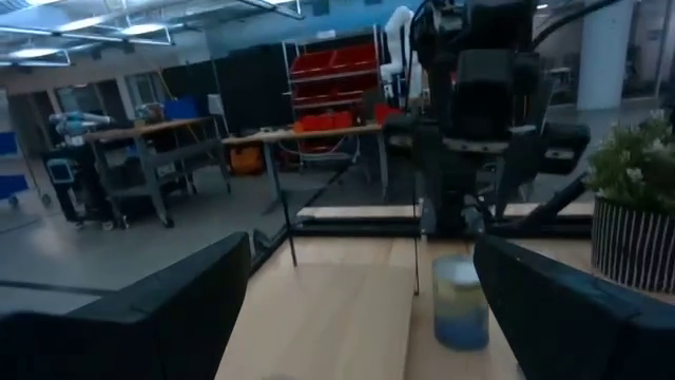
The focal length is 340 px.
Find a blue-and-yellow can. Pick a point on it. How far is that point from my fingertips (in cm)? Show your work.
Where the fingertips would meet: pixel (371, 253), depth ≈ 11.0 cm
Blue-and-yellow can: pixel (462, 306), depth ≈ 39.0 cm
Ahead = object depth − fingertip depth = 39.0 − 11.0 = 28.0 cm
Right of the fingertips ≈ 13.1 cm
Down from the fingertips ≈ 11.0 cm
Distance = √(ahead² + right² + down²) = √(28.0² + 13.1² + 11.0²) = 32.8 cm
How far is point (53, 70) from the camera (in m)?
4.96
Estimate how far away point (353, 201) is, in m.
3.33
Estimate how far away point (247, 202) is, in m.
4.21
